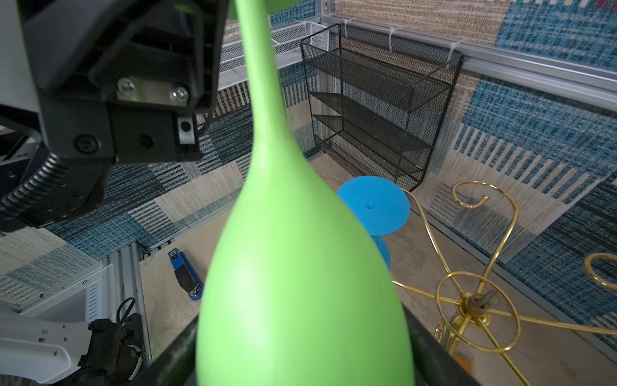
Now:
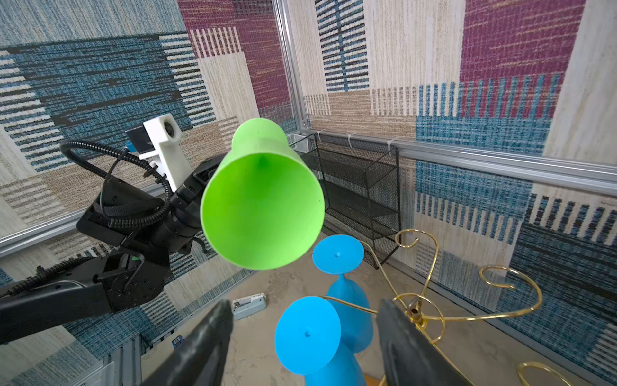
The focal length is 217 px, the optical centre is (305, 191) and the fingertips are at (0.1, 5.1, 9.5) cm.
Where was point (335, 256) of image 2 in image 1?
[367, 207]
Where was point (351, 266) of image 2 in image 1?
[393, 227]
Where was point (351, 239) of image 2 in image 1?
[386, 185]
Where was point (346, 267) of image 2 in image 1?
[386, 229]
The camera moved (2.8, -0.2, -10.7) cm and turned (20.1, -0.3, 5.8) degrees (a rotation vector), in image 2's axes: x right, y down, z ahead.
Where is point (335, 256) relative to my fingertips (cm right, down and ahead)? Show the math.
In image 1: (367, 207)
Lens distortion: small
With the camera's turn undone = (367, 207) rotated by (-20.1, 0.3, -5.8) degrees = (379, 282)
Parallax in x = 379 − 335 = 44 px
Pixels from centre = 379 − 305 = 74 px
Depth = (focal length × move right − pixels from centre × move ahead) / parallax = (217 × 2.8 − 74 × (-10.7)) / 44 = (607.6 − (-791.8)) / 44 = 1399.4 / 44 = 31.8 cm
Right of the camera ≈ 4.5 cm
Down from the camera ≈ 9.0 cm
From the fingertips = (right, down, depth) − fingertips = (4.5, 9.0, 31.8) − (0.1, 5.1, 9.5) = (4.4, 3.9, 22.3) cm
Between the fingers? no
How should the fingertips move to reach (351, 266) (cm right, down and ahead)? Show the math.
In image 1: (393, 227)
Lens distortion: small
With the camera's turn undone = (393, 227) rotated by (-20.1, 0.3, -5.8) degrees = (413, 303)
Parallax in x = 413 − 351 = 62 px
Pixels from centre = 413 − 305 = 108 px
Depth = (focal length × move right − pixels from centre × move ahead) / parallax = (217 × 2.8 − 108 × (-10.7)) / 62 = (607.6 − (-1155.6)) / 62 = 1763.2 / 62 = 28.4 cm
Right of the camera ≈ 6.1 cm
Down from the camera ≈ 9.2 cm
From the fingertips = (right, down, depth) − fingertips = (6.1, 9.2, 28.4) − (0.1, 5.1, 9.5) = (6.0, 4.1, 18.9) cm
Between the fingers? no
